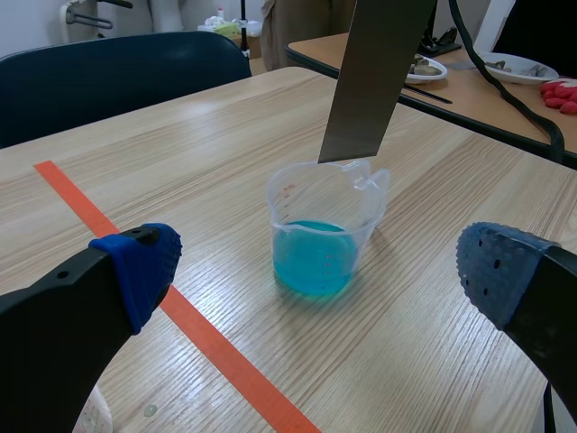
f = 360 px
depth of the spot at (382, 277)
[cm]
32.8
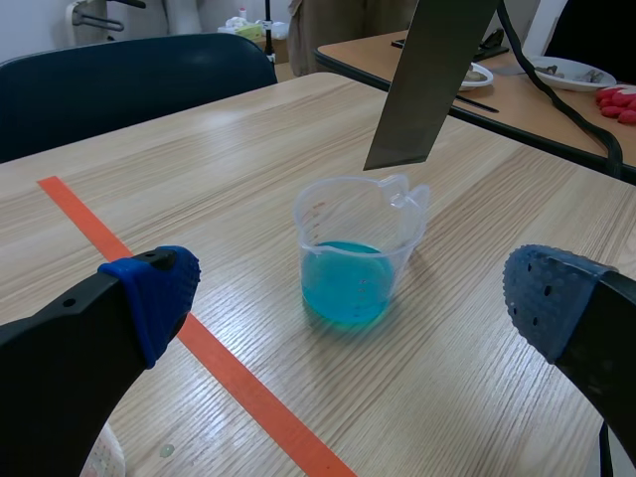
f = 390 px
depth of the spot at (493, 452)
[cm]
24.1
